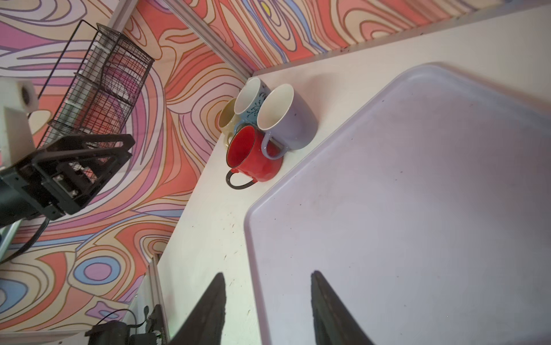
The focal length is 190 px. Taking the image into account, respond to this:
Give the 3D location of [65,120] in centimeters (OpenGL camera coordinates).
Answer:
(-50.2, 12.3, -48.7)

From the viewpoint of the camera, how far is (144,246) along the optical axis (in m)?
0.69

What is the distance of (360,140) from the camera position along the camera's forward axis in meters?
0.29

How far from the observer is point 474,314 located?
160 millimetres

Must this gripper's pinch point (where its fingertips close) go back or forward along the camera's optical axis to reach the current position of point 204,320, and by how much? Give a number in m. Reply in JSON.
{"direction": "back", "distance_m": 0.029}

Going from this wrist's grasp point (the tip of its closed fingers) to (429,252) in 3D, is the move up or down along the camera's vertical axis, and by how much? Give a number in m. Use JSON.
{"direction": "down", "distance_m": 0.025}

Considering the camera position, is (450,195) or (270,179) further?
(270,179)

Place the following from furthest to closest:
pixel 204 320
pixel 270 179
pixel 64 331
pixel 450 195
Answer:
1. pixel 64 331
2. pixel 270 179
3. pixel 450 195
4. pixel 204 320

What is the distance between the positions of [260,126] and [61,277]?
0.75 m

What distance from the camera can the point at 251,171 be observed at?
0.38 meters

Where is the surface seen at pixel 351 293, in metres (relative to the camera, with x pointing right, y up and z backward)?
(0.103, -0.135, -0.227)

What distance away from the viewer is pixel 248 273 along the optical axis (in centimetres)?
35.7

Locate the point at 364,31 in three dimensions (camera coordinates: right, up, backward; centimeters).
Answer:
(19.6, 25.6, -37.6)

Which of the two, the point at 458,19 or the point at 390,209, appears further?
the point at 458,19

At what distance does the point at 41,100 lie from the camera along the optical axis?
0.47 meters

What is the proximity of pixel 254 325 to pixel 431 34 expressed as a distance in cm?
49.1

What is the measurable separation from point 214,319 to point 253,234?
1.040 feet

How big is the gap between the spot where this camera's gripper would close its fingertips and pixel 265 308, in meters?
0.26

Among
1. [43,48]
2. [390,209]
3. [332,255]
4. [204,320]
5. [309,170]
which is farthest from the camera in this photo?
[43,48]

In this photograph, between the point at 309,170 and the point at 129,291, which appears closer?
the point at 309,170

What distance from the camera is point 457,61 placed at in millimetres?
241

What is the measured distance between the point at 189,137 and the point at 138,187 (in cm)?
22.7

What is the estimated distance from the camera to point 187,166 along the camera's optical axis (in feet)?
2.34

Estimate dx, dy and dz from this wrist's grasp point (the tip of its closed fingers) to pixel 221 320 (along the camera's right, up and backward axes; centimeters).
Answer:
(-1.7, -1.0, 1.0)

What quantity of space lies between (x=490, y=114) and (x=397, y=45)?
0.18 m

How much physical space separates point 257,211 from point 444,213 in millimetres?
287

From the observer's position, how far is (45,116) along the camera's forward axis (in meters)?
0.48
